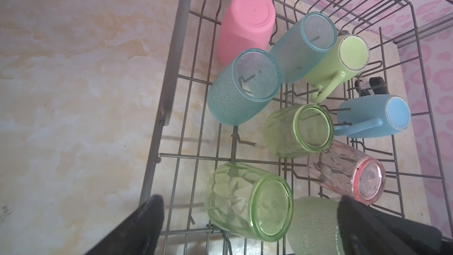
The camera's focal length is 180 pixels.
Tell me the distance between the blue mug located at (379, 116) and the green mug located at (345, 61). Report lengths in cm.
Around 11.5cm.
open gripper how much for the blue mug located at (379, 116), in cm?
7.5cm, roughly.
